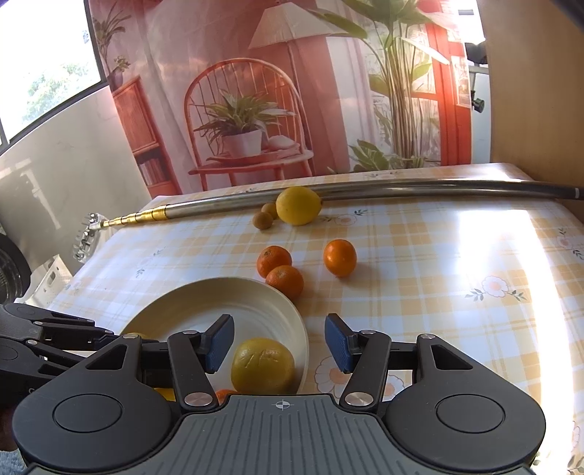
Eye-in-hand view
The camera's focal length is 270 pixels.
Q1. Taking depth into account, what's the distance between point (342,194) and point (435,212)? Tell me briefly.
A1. distance from point (342,194) to point (435,212) is roughly 0.146 m

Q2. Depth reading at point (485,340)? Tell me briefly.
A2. The range from the camera to point (485,340) is 0.175 m.

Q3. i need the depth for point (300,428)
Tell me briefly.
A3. The depth of point (300,428) is 0.047 m.

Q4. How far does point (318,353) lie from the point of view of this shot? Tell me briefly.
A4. In camera coordinates, point (318,353) has a depth of 0.218 m.

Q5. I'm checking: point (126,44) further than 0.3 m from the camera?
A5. Yes

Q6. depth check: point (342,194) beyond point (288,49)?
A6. No

